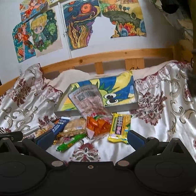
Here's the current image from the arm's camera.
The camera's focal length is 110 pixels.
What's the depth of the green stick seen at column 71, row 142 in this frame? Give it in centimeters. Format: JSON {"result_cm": 29.0}
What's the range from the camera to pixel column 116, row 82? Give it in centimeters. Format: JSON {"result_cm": 58.3}
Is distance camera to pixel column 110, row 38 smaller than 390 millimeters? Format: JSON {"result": false}
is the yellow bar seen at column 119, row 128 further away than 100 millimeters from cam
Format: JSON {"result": true}
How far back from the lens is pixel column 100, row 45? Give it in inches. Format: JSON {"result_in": 26.9}
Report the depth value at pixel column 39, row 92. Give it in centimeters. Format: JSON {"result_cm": 58.7}
